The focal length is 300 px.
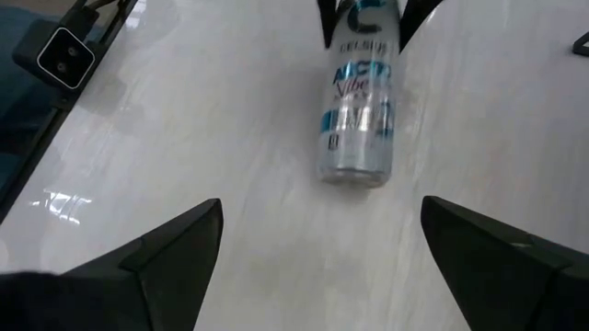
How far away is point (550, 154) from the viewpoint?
0.27 meters

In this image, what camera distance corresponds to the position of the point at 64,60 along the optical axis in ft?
0.89

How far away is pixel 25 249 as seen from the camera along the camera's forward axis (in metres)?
0.26

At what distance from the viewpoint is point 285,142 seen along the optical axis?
0.918 ft

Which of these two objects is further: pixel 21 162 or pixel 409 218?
pixel 21 162

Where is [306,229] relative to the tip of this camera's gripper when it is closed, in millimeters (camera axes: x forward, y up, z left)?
(147, -36, -3)

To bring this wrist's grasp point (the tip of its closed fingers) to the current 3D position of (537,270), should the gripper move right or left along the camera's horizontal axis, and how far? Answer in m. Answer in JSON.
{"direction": "right", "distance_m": 0.041}

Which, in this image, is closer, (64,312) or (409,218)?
(64,312)

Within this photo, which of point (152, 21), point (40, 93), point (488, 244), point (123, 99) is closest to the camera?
point (488, 244)

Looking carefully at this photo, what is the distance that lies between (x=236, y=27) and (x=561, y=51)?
0.33 m

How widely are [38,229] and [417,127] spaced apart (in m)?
0.36

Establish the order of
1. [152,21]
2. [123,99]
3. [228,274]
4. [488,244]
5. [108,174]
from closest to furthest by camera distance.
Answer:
[488,244]
[228,274]
[108,174]
[123,99]
[152,21]

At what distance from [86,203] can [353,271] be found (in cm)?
24.5

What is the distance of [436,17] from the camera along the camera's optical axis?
313 mm

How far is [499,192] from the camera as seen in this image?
0.26 meters

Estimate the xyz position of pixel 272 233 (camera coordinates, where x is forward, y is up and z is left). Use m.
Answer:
(0.256, -0.058, 0.015)

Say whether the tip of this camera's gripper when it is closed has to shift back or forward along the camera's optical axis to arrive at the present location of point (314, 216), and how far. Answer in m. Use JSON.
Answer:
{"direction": "forward", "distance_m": 0.150}

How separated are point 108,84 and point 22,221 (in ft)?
0.49

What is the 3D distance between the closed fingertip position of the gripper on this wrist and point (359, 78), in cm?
13.0

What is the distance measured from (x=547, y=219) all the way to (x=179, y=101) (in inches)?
13.80

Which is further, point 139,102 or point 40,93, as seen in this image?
point 40,93

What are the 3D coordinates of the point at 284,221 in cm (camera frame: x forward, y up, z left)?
(25.9, -4.8, 0.5)

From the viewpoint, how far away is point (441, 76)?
0.29 metres

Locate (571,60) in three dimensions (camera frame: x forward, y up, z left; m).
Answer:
(0.293, 0.104, -0.278)

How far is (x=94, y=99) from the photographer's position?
29.9cm

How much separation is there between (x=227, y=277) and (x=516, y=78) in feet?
1.08

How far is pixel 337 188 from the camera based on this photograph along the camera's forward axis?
26.5 cm
